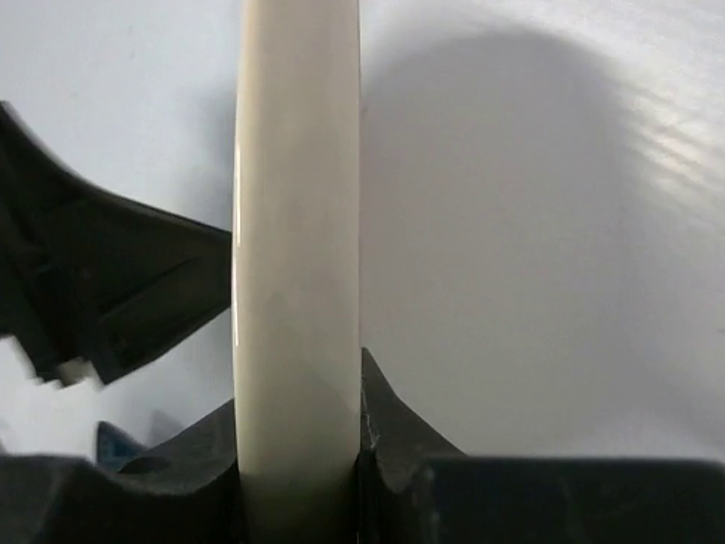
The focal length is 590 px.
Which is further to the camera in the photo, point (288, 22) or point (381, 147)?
point (381, 147)

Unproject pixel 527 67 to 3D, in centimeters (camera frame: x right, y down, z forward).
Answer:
(5.9, -7.3, 21.0)

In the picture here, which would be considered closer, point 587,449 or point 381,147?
point 587,449

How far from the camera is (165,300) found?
0.732ft

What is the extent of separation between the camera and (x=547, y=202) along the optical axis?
0.209m

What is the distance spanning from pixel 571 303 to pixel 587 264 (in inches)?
0.58

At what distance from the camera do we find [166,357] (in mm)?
334

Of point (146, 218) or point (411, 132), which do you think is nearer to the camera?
point (146, 218)

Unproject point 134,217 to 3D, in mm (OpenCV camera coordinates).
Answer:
(-83, -20, 209)

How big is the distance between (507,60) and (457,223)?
0.062m

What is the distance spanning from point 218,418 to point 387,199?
164mm

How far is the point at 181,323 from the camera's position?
0.229 meters

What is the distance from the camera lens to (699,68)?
0.181m

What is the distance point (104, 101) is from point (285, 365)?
13.10 inches

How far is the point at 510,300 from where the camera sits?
218 millimetres

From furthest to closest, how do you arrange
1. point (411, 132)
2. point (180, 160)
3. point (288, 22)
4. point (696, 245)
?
point (180, 160)
point (411, 132)
point (696, 245)
point (288, 22)

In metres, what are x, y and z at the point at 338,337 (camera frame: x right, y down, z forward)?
(-0.003, 0.009, 0.079)

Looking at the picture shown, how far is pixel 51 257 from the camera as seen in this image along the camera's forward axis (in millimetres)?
195

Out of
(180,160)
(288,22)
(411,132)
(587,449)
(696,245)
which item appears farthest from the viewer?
(180,160)

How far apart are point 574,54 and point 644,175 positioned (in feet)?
0.158

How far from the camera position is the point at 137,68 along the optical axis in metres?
0.332

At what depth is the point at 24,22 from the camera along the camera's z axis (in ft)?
1.309

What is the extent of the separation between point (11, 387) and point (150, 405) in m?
0.182
